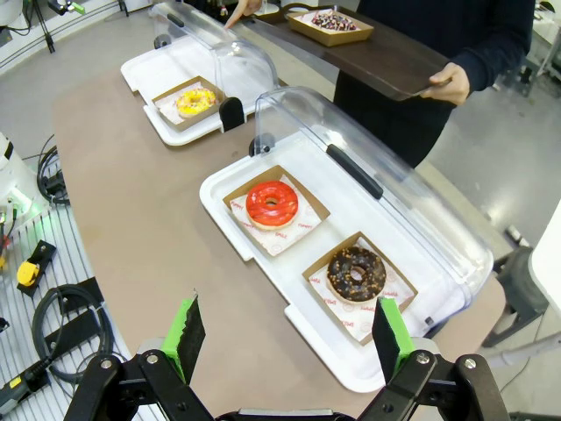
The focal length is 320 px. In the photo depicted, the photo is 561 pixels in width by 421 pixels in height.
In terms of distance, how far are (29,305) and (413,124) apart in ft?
3.473

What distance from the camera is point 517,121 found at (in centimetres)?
222.5

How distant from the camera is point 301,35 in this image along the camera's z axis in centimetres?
56.1

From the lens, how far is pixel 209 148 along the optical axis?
2.134ft

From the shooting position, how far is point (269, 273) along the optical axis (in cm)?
48.5

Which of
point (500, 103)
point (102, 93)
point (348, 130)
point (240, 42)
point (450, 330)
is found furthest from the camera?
point (500, 103)

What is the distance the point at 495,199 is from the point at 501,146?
61.0cm

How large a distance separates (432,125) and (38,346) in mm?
1078

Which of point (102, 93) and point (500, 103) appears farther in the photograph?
point (500, 103)

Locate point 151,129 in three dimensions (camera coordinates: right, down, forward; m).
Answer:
(-0.303, -0.205, 0.682)

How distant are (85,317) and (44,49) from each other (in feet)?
12.830

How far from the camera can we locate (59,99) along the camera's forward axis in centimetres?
77.0

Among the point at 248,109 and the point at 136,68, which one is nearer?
the point at 248,109

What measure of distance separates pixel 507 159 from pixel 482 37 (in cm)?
196.5

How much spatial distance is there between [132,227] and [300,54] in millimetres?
2341

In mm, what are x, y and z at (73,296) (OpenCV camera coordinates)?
(-472, 181, 600)

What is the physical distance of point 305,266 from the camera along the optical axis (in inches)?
19.95

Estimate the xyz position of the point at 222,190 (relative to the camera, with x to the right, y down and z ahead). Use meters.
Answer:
(-0.107, -0.048, 0.569)

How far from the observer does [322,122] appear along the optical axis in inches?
17.06

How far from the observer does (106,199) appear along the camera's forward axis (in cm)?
58.1

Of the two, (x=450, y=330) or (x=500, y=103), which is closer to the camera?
(x=450, y=330)

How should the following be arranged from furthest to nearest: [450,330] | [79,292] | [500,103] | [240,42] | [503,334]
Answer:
[500,103] > [503,334] > [79,292] > [240,42] > [450,330]

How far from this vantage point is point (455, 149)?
1981 millimetres
